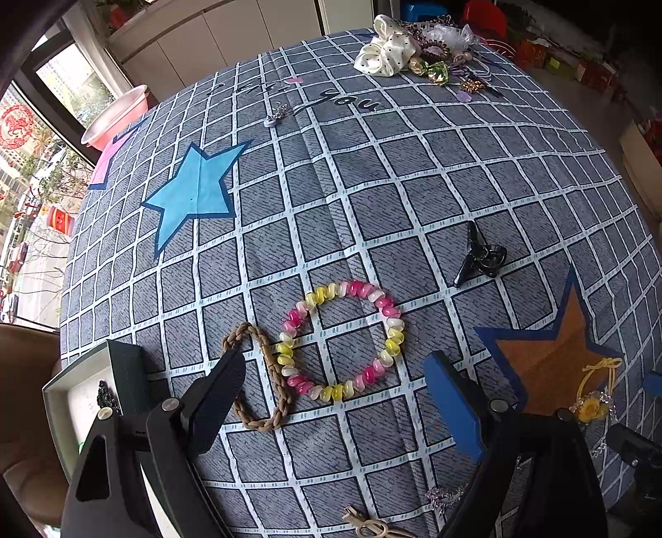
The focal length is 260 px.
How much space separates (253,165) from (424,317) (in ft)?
0.586

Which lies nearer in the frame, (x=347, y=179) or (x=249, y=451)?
(x=249, y=451)

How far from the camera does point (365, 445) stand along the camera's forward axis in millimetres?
122

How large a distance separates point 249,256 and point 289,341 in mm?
64

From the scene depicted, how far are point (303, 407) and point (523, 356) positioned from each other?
0.138m

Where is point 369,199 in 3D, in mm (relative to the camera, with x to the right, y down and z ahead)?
(24, -56, 165)

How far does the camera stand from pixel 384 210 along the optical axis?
6.39 inches

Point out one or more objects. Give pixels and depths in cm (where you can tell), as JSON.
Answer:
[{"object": "red window sticker", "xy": [17, 126]}, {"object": "checked tablecloth", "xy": [372, 174], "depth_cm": 17.2}]

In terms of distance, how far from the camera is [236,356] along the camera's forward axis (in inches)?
3.83

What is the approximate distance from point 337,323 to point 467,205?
0.120 meters

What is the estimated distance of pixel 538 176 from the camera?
157 mm

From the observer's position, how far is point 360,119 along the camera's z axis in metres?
0.194

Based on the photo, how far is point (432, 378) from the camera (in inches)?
3.86

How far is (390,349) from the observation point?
0.437 feet

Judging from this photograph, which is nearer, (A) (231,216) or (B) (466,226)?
(B) (466,226)

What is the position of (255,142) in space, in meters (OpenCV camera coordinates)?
(-0.073, -0.130, 0.204)

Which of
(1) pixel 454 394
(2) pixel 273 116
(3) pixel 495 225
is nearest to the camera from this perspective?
(1) pixel 454 394

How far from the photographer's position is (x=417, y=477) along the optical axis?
111 millimetres
